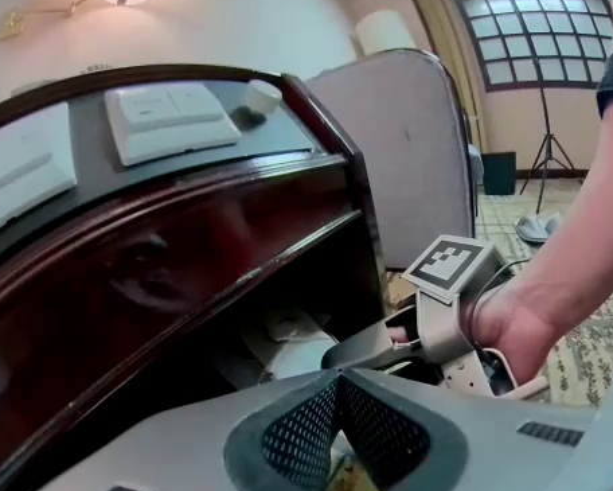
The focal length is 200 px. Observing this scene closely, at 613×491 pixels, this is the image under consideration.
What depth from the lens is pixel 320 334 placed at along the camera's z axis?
26.2 cm

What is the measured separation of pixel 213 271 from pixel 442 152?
53.5 cm

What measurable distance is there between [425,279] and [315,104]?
0.247 m

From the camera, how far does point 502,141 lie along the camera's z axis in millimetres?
1388

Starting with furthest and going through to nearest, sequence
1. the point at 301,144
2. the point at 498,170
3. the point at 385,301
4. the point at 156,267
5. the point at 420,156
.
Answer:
1. the point at 498,170
2. the point at 420,156
3. the point at 385,301
4. the point at 301,144
5. the point at 156,267

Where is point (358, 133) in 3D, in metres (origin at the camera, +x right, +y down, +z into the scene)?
(0.141, -0.329, 0.549)

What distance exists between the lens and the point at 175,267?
11.1cm

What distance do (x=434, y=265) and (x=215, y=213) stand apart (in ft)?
0.579

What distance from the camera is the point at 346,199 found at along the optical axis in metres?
0.233

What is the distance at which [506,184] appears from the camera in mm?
1058

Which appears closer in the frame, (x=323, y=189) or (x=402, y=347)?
(x=402, y=347)

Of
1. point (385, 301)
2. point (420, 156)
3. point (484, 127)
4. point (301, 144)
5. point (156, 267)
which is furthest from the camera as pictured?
point (484, 127)

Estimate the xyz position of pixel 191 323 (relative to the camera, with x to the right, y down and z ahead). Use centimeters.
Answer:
(-7.0, 4.5, 11.2)

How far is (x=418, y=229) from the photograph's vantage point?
53.3 centimetres

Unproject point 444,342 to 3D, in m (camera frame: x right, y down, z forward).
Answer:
(0.092, 0.065, 0.108)

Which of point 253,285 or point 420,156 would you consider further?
point 420,156

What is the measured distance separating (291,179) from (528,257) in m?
0.775

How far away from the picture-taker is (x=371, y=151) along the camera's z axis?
0.544m

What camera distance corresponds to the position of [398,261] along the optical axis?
2.059 feet

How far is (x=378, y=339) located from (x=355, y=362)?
0.084 ft

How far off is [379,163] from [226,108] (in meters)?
0.480

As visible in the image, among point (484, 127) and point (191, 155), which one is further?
point (484, 127)

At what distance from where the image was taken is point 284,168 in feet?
0.557
